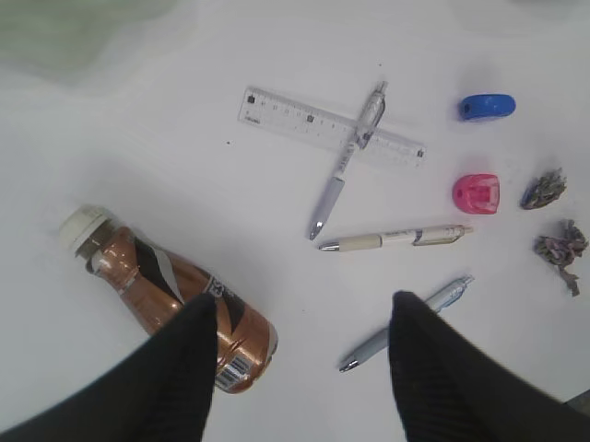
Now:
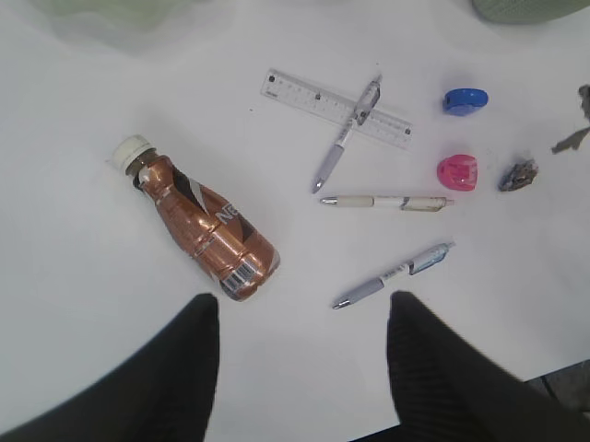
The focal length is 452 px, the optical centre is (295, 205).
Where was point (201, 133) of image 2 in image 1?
[168, 181]
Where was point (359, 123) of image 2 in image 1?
[362, 147]
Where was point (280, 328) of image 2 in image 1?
[281, 400]
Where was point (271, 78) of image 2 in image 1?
[250, 99]
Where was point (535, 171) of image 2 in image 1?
[563, 185]
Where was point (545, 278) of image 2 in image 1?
[569, 301]
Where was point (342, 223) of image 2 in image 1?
[346, 269]
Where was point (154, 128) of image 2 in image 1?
[107, 181]
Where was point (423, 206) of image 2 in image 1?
[438, 239]
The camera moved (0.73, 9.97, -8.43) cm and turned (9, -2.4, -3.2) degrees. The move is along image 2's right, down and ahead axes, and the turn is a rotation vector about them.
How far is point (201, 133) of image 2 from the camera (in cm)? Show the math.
Same point in image 1: (168, 181)
Lens distortion: small
Corrected for the turn = (168, 181) rotated by (-9, 2.4, 3.2) degrees = (187, 246)
Parallax in y = 246 - 133 = 113 px
Pixels from centre = 246 - 205 = 41 px
Depth = (focal length * move down - pixels from centre * move ahead) / parallax = (452 * 9.97 - 41 * (-8.43)) / 113 = (4506.44 - (-345.63)) / 113 = 4852.07 / 113 = 42.9 cm
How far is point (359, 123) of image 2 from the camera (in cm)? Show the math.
Same point in image 1: (362, 147)
Lens distortion: small
Corrected for the turn = (362, 147) rotated by (-9, 2.4, 3.2) degrees = (382, 222)
Parallax in y = 222 - 123 = 99 px
Pixels from centre = 222 - 205 = 17 px
Depth = (focal length * move down - pixels from centre * move ahead) / parallax = (452 * 9.97 - 17 * (-8.43)) / 99 = (4506.44 - (-143.31)) / 99 = 4649.75 / 99 = 47.0 cm
